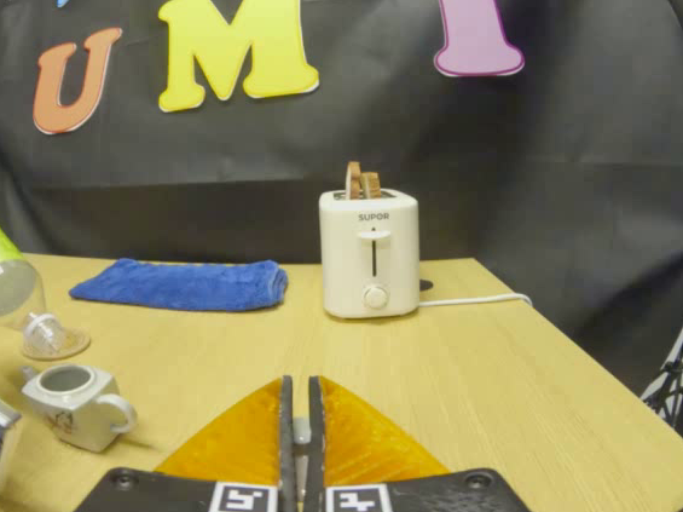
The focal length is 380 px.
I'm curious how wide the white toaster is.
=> The white toaster: about 4.7 in.
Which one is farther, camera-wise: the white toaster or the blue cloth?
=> Probably the blue cloth.
